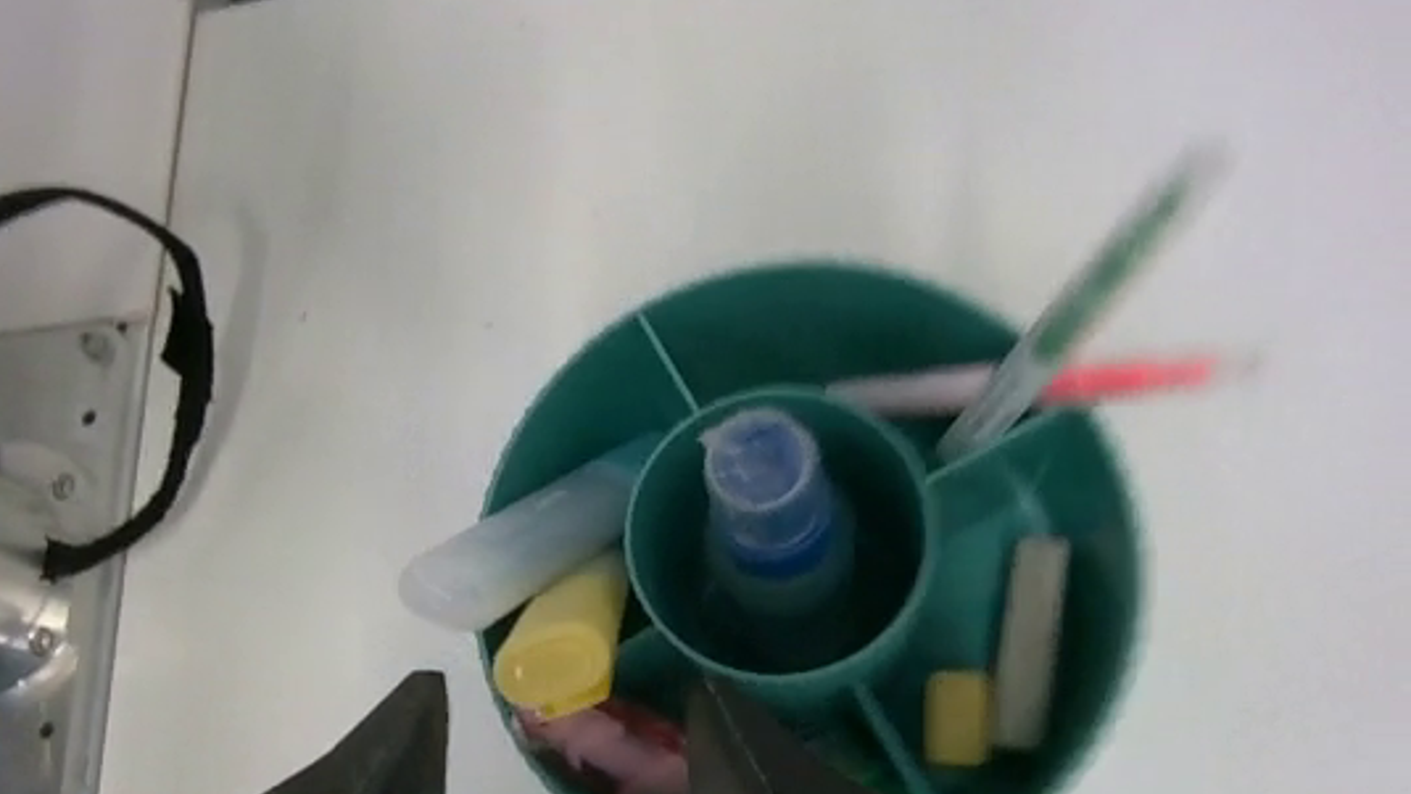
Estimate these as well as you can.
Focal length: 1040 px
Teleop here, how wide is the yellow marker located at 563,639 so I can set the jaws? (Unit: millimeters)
22 mm

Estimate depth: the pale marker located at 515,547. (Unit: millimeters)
237 mm

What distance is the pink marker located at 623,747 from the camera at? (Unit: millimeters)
233 mm

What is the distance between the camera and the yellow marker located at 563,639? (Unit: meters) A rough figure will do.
0.21 m

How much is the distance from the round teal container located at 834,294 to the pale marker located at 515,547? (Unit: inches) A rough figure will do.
4 in

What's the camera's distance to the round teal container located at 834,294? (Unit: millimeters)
263 mm

